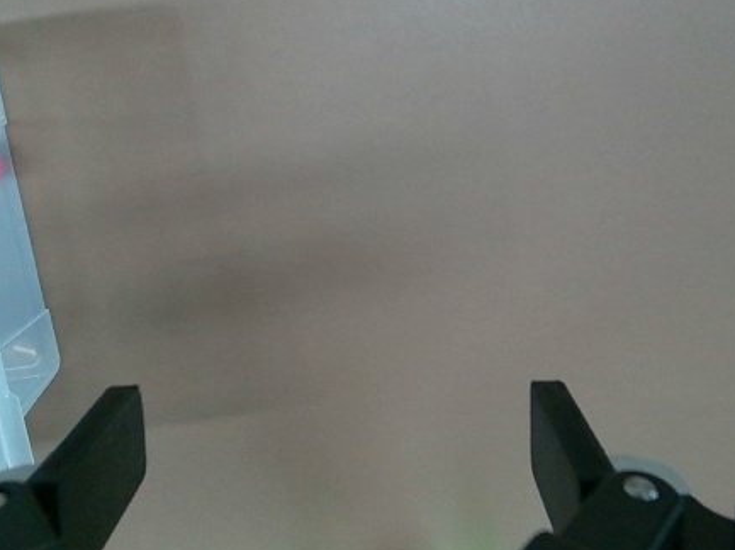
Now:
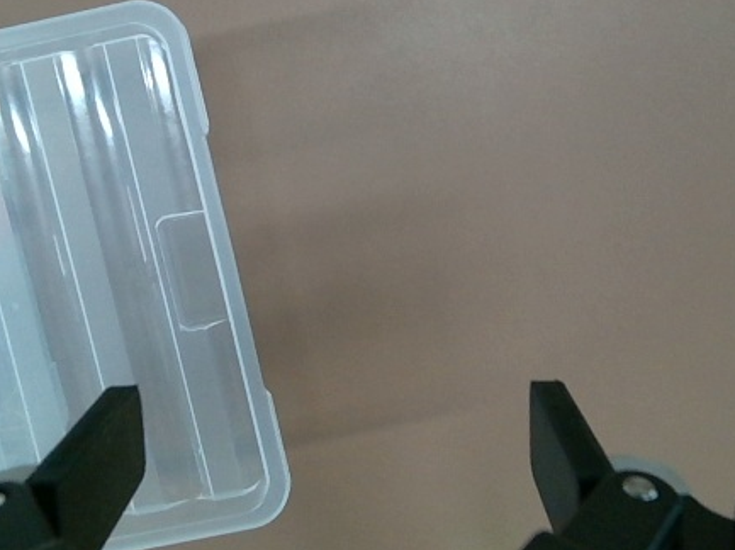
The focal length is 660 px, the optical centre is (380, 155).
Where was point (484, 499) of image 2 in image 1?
[464, 470]
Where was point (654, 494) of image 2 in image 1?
on the gripper
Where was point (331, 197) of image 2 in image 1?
[333, 164]
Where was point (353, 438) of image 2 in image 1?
[340, 403]
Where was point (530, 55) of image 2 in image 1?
[546, 33]
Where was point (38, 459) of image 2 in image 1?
[27, 408]
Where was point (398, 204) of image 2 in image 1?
[400, 176]
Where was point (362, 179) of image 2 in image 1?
[366, 148]
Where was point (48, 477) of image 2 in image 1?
on the gripper
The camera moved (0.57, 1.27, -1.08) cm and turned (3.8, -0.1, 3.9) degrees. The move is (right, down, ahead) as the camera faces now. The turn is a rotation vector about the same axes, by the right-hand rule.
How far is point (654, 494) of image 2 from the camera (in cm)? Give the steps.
Same point in image 1: it moves with the camera, so can't triangulate
Depth by eye ≈ 10.2 cm
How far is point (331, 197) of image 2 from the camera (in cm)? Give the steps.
Same point in image 1: (333, 164)
Lens distortion: small
Corrected for the turn = (333, 164) rotated by (-3.8, 0.1, -3.9) degrees = (336, 211)
Shift in y = 211 - 197 = 14 px
Pixels from centre = 211 - 155 = 56 px
Depth = (focal length · move down - pixels from centre · move ahead) / shift = (660 · 1.27 - 56 · (-1.08)) / 14 = (838.2 - (-60.48)) / 14 = 898.68 / 14 = 64.2 cm
